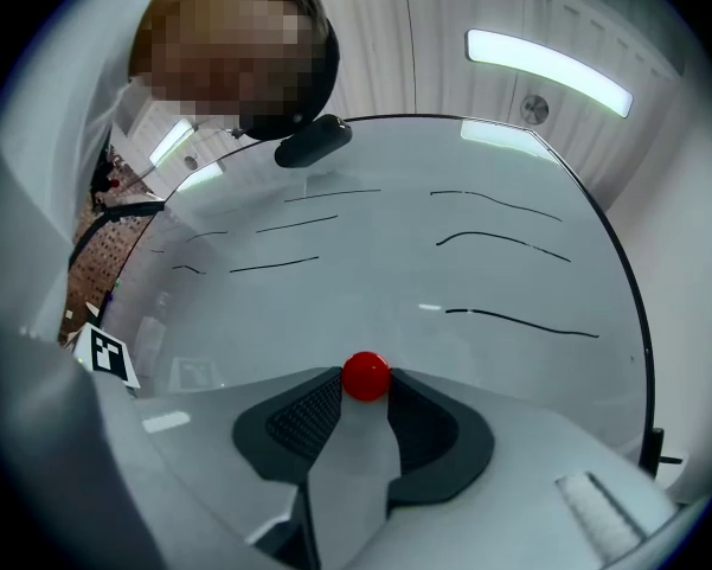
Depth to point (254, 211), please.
About 8.6 inches.
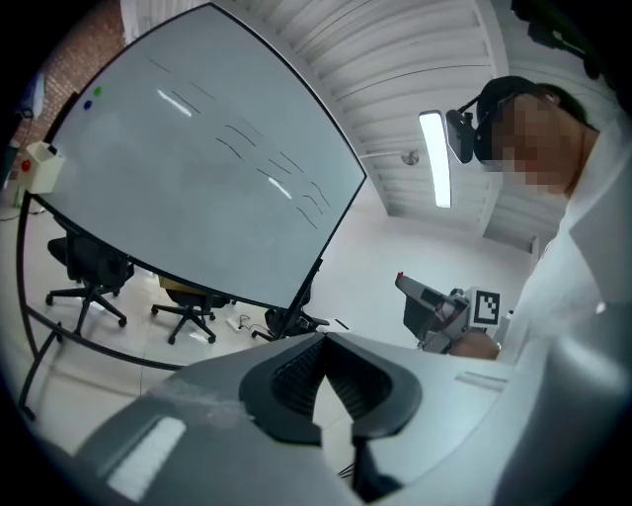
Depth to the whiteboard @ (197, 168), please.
About 12.9 inches.
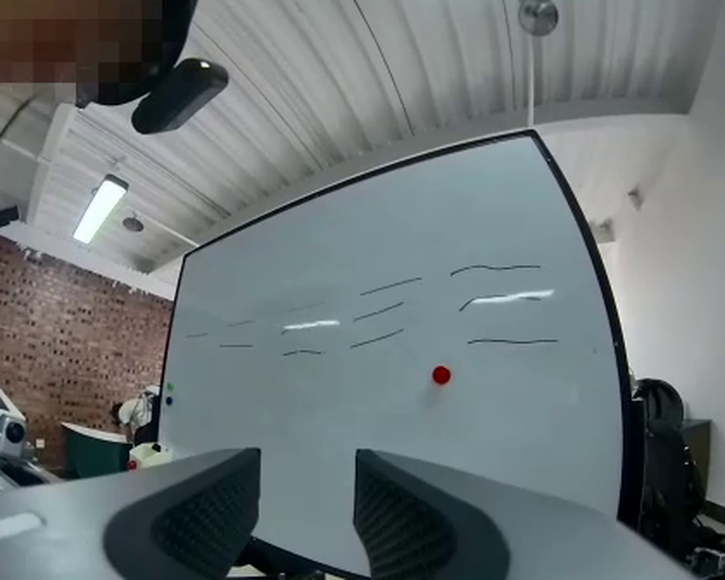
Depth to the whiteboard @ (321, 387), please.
About 19.4 inches.
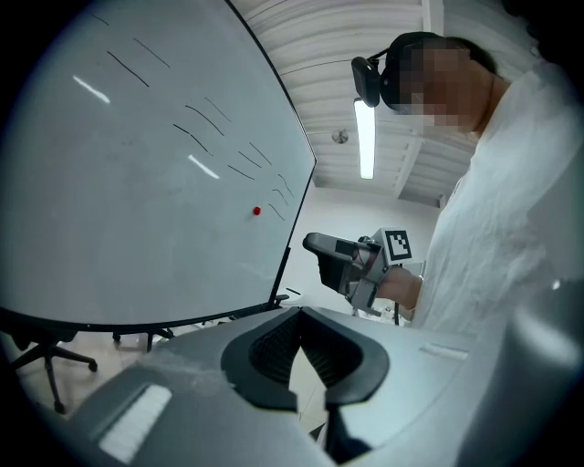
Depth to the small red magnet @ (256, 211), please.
About 18.4 inches.
